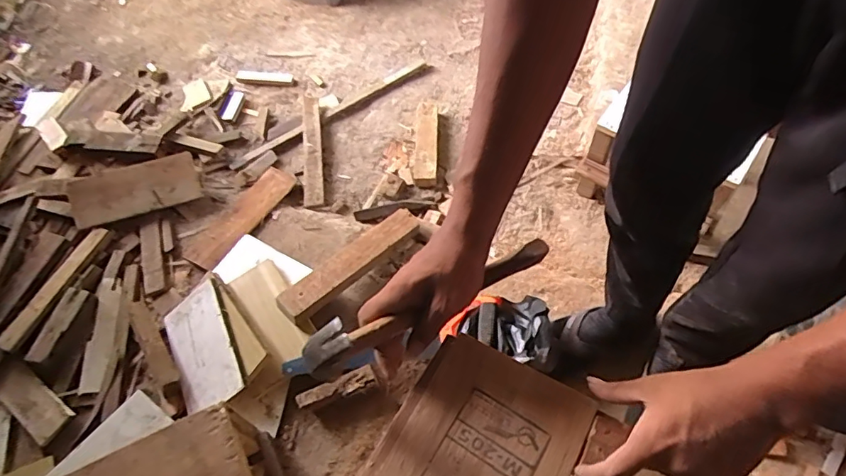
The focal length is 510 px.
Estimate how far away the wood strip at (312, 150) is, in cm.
137.5
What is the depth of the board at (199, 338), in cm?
101.7
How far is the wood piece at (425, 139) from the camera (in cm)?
132.0
